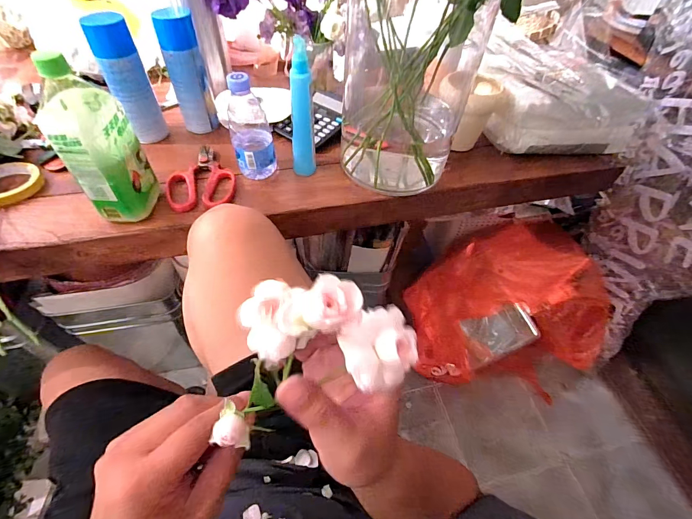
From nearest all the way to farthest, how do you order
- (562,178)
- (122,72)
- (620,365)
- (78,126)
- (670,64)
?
(78,126) → (122,72) → (562,178) → (670,64) → (620,365)

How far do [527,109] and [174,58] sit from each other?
24.31 inches

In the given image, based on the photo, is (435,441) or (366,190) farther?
(435,441)

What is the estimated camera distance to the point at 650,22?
36.39 inches

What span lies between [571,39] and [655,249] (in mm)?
614

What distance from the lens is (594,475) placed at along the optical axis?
1.015 metres

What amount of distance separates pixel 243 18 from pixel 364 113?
0.602 m

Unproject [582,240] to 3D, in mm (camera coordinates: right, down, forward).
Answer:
(826, -65, 1192)

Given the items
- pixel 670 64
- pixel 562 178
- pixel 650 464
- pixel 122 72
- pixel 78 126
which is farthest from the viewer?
pixel 650 464

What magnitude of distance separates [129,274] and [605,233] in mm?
1381

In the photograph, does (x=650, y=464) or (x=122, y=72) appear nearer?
(x=122, y=72)

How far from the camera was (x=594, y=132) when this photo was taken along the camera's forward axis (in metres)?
0.636

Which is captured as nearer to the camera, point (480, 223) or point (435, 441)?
point (435, 441)

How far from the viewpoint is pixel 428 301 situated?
3.889 ft

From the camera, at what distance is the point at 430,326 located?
1.187 metres

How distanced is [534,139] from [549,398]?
2.948 feet

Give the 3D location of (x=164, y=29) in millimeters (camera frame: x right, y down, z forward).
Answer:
(-293, -372, 552)

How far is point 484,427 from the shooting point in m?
1.092

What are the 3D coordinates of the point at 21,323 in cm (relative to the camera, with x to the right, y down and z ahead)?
(-81.1, 16.0, 85.4)

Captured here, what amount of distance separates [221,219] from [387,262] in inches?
20.22

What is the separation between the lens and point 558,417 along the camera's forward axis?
3.634ft

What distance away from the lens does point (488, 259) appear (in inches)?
42.89

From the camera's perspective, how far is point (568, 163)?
0.707 metres
